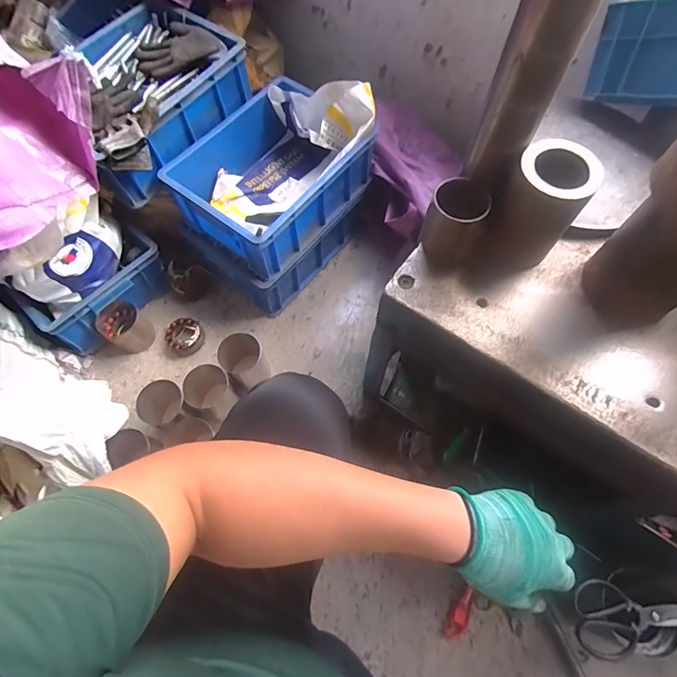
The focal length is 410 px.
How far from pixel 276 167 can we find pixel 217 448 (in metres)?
0.837

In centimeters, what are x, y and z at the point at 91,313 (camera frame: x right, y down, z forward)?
(-55.3, -5.5, 91.7)

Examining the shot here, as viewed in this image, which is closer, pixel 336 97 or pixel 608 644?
pixel 608 644

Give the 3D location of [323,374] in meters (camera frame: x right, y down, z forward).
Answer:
(-0.035, 0.086, 0.973)

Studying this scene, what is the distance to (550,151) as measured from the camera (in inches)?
18.34

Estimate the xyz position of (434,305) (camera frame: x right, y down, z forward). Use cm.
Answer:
(12.6, -4.4, 53.6)

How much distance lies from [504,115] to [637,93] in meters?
0.324

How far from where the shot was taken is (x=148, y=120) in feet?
2.507

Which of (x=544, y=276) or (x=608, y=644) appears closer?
(x=544, y=276)

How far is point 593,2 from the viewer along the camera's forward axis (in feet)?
1.104

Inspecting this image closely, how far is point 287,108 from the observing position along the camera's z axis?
0.968 meters

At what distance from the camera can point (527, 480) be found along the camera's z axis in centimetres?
81.8

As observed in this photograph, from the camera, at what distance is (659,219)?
0.414 metres

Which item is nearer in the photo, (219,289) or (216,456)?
(216,456)

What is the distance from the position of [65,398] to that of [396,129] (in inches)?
37.83

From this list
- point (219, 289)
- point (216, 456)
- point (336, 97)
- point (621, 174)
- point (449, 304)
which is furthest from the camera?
point (219, 289)

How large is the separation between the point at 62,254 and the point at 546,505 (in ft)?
3.514

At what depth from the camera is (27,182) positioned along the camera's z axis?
52.4 cm

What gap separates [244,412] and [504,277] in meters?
0.382

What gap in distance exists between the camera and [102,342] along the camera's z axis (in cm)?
97.4

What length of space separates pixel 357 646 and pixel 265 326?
68.6cm

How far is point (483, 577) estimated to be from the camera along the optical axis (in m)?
0.361

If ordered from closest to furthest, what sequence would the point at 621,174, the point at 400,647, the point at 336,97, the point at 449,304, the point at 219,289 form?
the point at 449,304
the point at 621,174
the point at 400,647
the point at 336,97
the point at 219,289
